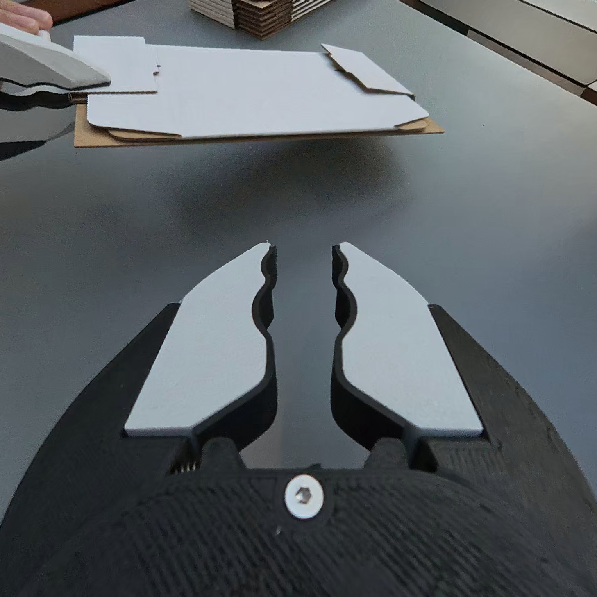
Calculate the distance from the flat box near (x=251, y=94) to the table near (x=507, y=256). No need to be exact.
9 inches
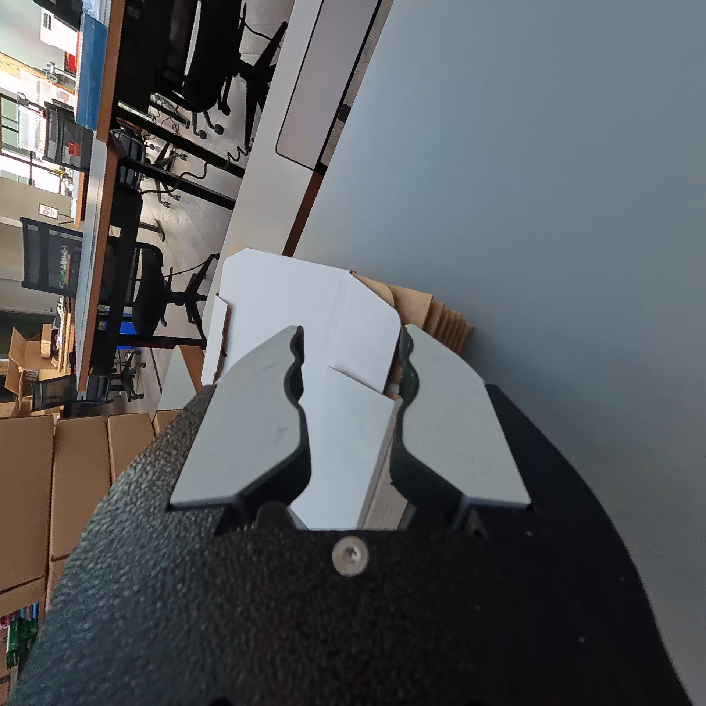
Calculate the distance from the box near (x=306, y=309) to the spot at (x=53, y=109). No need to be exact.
144 inches
